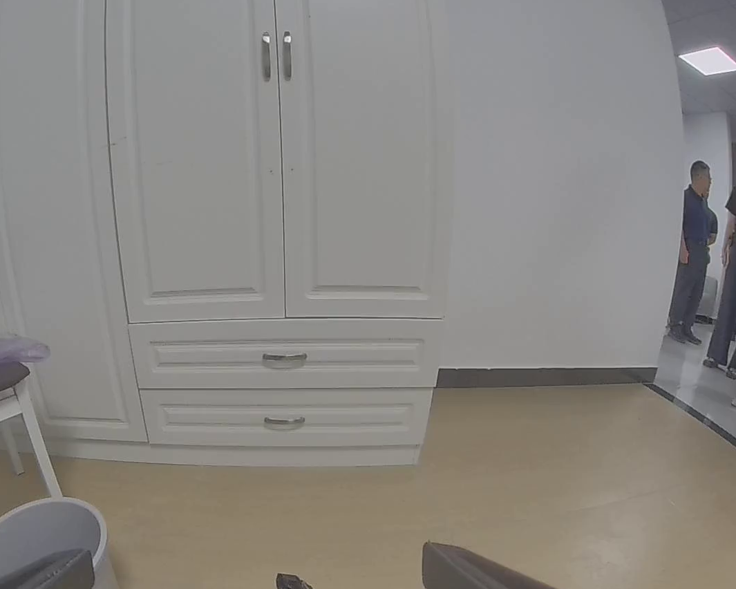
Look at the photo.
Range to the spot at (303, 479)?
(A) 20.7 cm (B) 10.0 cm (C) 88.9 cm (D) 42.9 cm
C
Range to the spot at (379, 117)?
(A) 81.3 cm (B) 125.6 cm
A
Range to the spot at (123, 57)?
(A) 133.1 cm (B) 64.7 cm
B
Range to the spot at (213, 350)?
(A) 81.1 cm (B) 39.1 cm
A
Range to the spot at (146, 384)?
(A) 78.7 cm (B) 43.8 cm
A
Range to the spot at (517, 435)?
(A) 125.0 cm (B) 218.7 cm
A
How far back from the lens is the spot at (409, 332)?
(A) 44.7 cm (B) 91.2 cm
B
